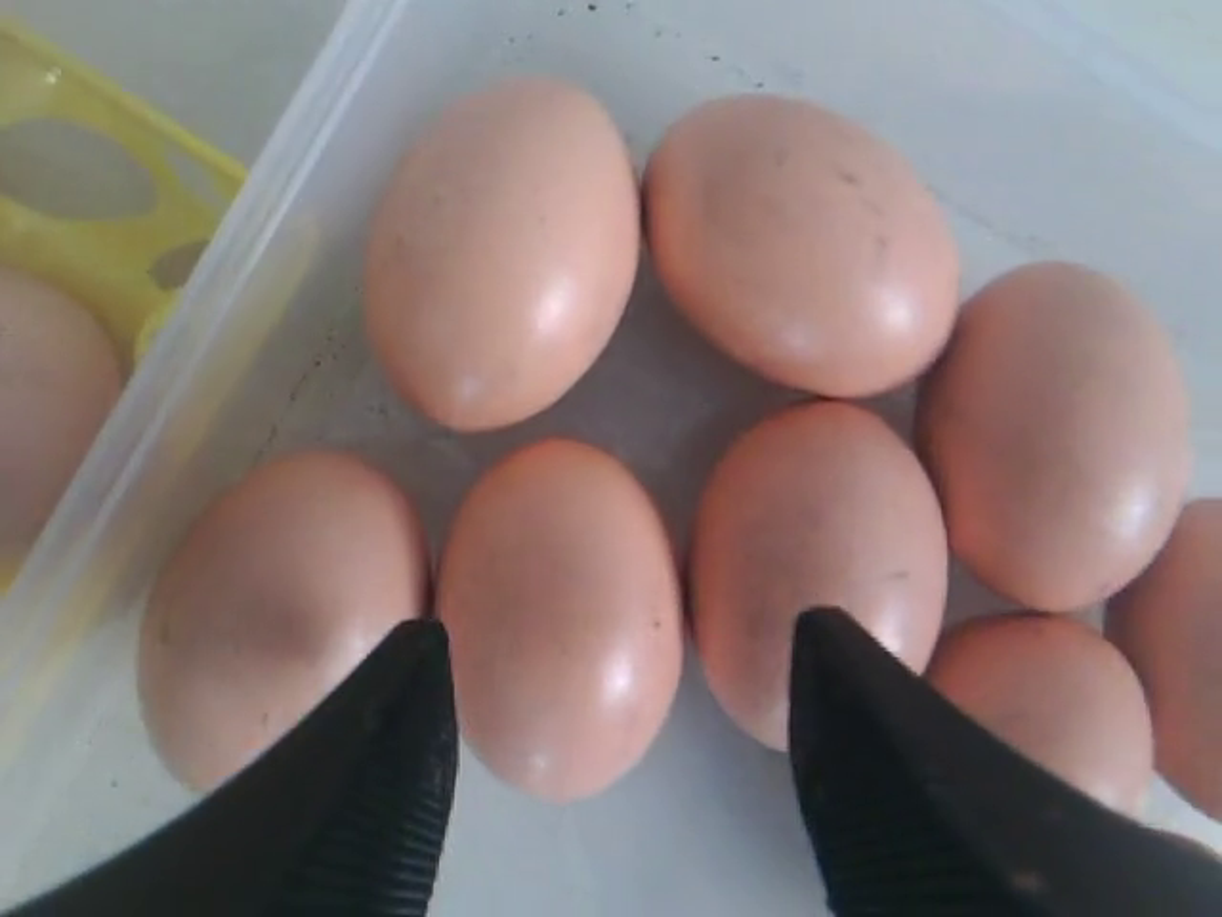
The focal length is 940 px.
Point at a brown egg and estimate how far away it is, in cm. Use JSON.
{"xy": [816, 514], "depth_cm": 14.7}
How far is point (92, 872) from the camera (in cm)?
6.8
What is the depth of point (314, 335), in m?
0.179
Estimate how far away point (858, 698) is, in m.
0.093
